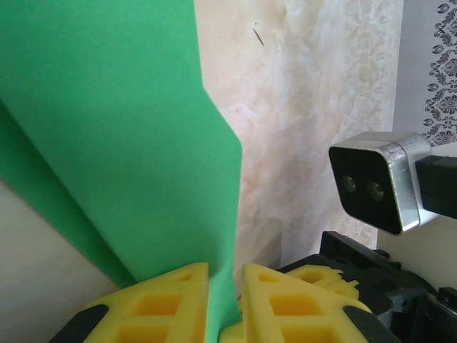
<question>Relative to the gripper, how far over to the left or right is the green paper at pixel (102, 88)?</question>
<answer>Left 2.5 cm.</answer>
